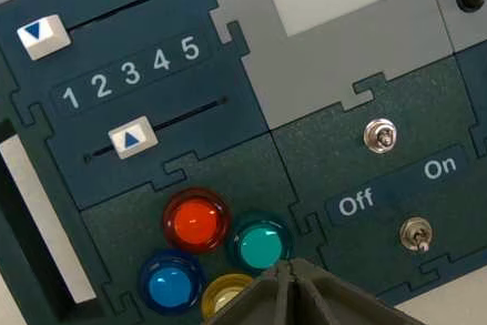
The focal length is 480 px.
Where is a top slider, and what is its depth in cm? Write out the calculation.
Position in the image: (43, 36)
Opposite edges: (23, 45), (64, 27)
Span in pixels = √((64 − 23)² + (45 − 27)²) = 45 px
Physical span ≈ 1.9 cm
Distance = focal length × physical span ÷ span in pixels = 480 × 1.9 ÷ 45 = 20.3 cm
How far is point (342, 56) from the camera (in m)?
0.231
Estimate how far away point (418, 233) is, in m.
0.245
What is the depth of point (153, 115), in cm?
22.6
